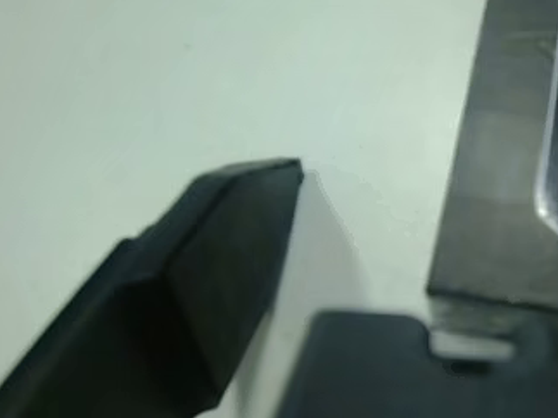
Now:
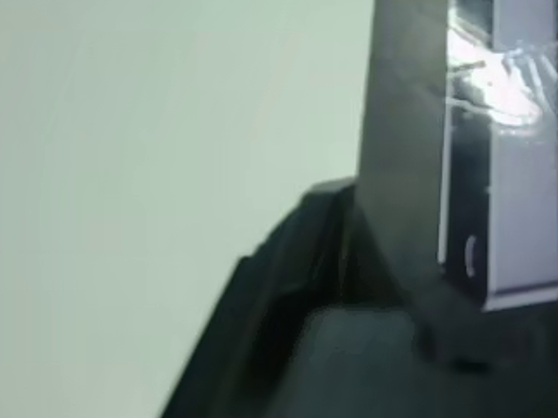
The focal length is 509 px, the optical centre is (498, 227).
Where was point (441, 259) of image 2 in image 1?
moved
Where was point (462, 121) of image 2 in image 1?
moved
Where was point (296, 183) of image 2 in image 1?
out of view
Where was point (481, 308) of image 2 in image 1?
moved
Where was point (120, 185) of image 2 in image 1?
out of view
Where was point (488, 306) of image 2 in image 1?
moved
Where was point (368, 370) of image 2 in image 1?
on the gripper
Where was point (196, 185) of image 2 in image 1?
out of view
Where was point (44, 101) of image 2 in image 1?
out of view
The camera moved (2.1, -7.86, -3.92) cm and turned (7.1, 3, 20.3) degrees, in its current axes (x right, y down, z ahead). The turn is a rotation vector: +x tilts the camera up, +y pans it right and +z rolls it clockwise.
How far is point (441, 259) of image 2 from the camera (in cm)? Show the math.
Match in image 1: it moved, so can't triangulate
Depth by eye ≈ 9.1 cm
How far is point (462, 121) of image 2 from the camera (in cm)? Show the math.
Match in image 1: it moved, so can't triangulate
Depth by eye ≈ 10.0 cm
